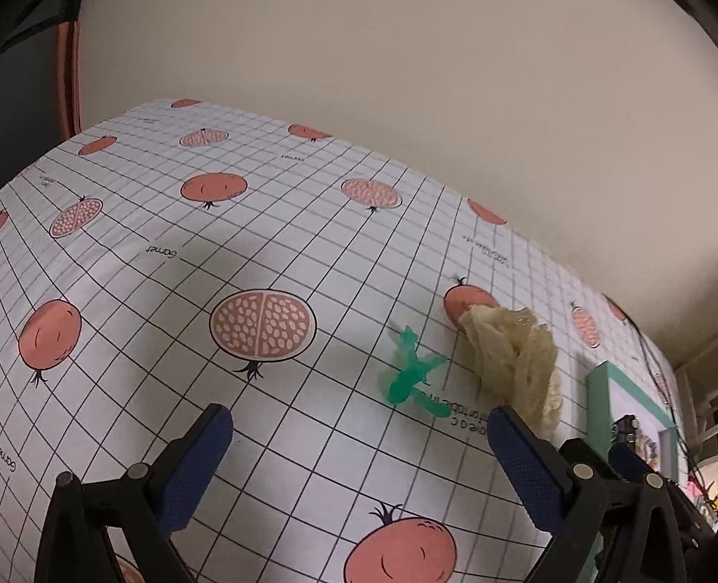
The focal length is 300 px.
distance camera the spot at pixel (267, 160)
33.7 centimeters
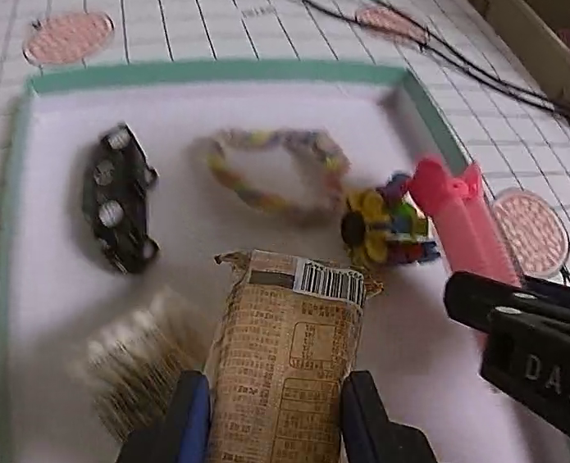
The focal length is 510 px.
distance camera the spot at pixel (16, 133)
21.8 centimeters
